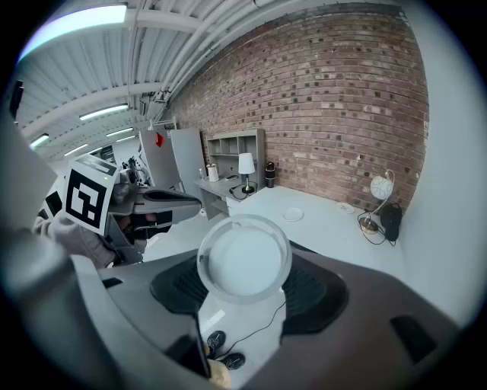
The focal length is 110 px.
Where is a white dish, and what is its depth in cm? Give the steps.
Pixel: (293, 215)
Endpoints: (282, 214), (303, 214)
Size in the image = 303 - 282 = 21 px
Real size ≈ 14.5 cm
Depth = focal length × real size / size in the image = 110 × 14.5 / 21 = 76.0 cm
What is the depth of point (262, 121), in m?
1.031
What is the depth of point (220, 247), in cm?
7.6
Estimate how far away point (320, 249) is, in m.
0.496
